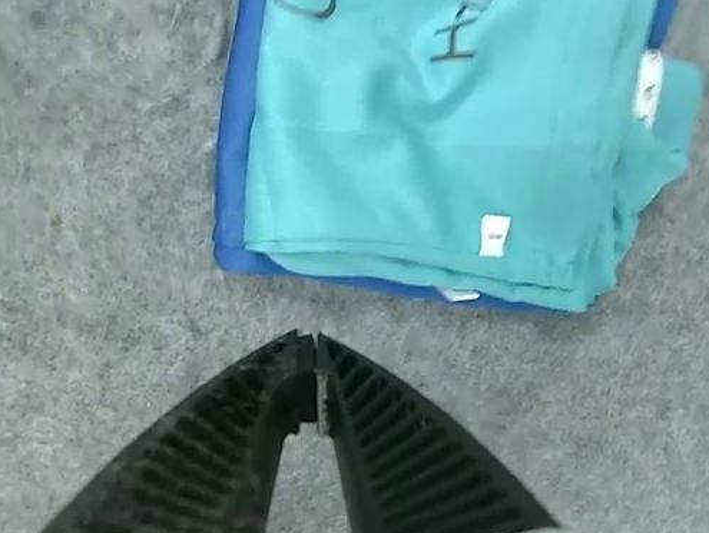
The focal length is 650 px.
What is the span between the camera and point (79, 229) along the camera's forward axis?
26.7cm

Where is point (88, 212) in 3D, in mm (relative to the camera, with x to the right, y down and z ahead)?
(-109, -22, 267)

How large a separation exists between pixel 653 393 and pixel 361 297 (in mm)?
162

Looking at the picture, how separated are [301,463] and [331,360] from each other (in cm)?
18.6

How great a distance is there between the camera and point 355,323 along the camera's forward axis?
0.30 m

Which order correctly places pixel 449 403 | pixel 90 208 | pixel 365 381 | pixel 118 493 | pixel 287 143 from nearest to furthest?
pixel 118 493
pixel 365 381
pixel 287 143
pixel 90 208
pixel 449 403

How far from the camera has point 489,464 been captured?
9.6cm

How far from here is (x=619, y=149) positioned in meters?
0.27

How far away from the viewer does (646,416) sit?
33.3 cm

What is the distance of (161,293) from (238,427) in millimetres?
182

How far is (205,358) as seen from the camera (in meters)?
0.28

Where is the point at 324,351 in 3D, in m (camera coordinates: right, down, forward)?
(-0.006, 0.017, 0.130)

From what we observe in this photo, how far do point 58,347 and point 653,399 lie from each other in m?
0.28

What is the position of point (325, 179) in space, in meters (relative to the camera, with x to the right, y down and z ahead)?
(-0.011, -0.032, 0.241)

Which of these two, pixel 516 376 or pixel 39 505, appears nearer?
pixel 39 505

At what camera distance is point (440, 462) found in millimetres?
97

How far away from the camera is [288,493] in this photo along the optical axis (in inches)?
11.77

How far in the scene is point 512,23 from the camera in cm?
25.7

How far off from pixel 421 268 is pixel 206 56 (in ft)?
0.41

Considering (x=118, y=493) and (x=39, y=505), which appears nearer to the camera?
(x=118, y=493)

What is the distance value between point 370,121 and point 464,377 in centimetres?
13.4

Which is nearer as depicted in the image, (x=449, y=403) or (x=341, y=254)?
(x=341, y=254)

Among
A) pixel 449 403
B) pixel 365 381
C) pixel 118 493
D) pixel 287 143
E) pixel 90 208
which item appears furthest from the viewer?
pixel 449 403
